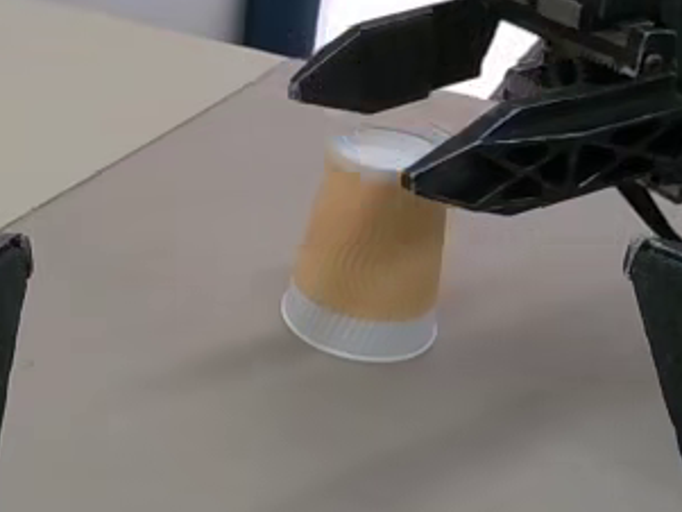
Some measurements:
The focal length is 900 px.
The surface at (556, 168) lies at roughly 240 mm from the camera.
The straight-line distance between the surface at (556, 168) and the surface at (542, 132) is 16 mm.
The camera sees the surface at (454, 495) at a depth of 318 mm.
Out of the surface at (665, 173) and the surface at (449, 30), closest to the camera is the surface at (665, 173).
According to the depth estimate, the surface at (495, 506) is 315 mm from the camera.
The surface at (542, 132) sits 227 mm from the camera.
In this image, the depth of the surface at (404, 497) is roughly 312 mm.
